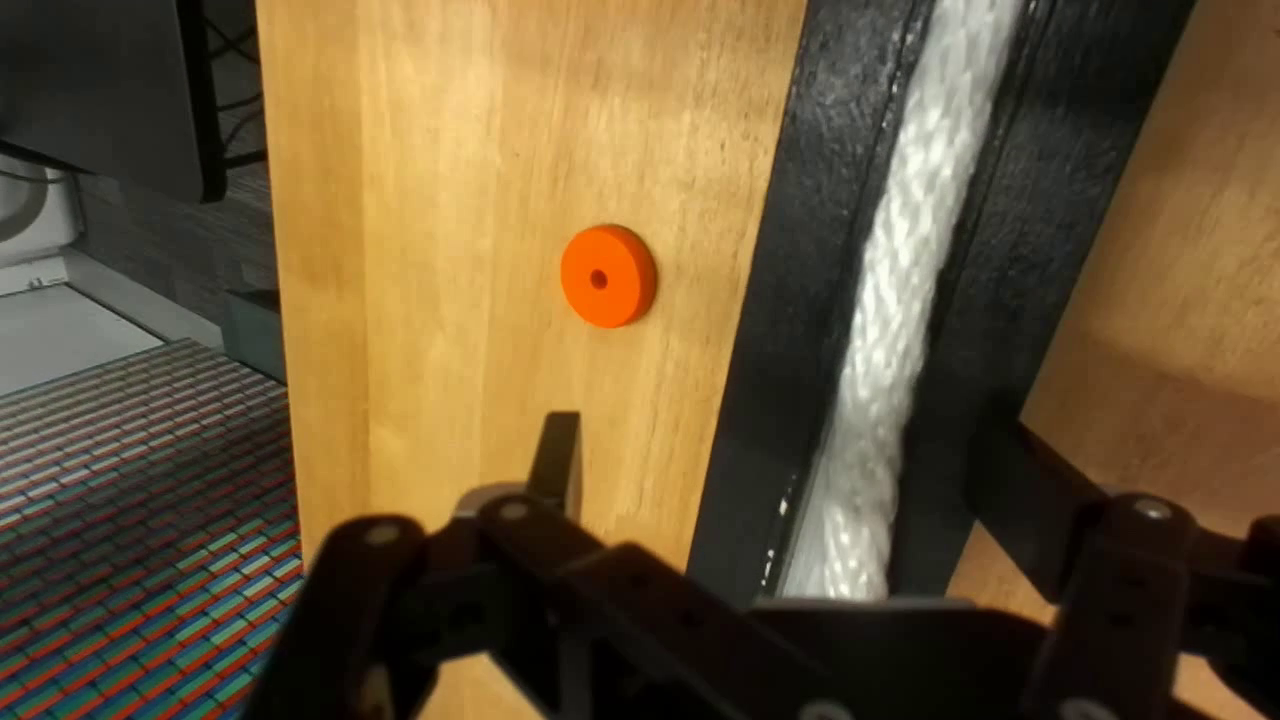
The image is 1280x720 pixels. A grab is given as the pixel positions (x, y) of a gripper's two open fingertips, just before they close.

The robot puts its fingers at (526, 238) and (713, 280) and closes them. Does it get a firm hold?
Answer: Yes

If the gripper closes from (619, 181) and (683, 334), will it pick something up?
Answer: No

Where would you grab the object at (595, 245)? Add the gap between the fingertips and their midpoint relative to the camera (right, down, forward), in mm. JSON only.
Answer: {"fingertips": [[582, 200], [643, 347]], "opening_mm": 59, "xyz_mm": [-11, -34, 275]}

